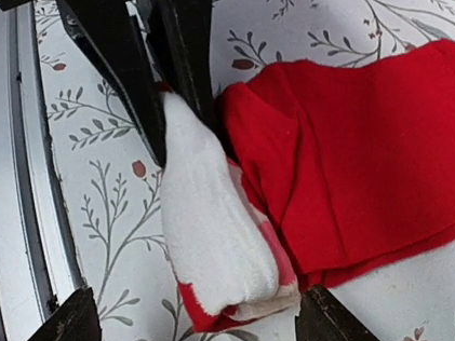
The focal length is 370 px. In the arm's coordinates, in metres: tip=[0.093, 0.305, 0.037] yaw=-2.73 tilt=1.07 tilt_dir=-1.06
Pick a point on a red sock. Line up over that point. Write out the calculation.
Red sock: pixel (376, 163)
Spot straight below the gripper: (198, 305)
Offset right in the picture ≈ 0.066 m
Offset up in the picture ≈ 0.048 m
Picture right, in the arm's axes = (cos(yaw), sin(yaw)) = (cos(-2.73), sin(-2.73)) = (-0.916, -0.400)
Picture up, in the arm's axes = (-sin(yaw), cos(yaw)) = (0.400, -0.916)
Move = offset right × picture right + offset up × picture up = 0.066 × (-0.916, -0.400) + 0.048 × (0.400, -0.916) = (-0.041, -0.070) m
Target = tip + move = (0.093, 0.305) + (-0.041, -0.070) = (0.052, 0.235) m
Distance to move = √((-0.041)² + (-0.070)²) = 0.081 m
Lined up to begin with (within 0.02 m)? 0.081 ≥ 0.02, so no
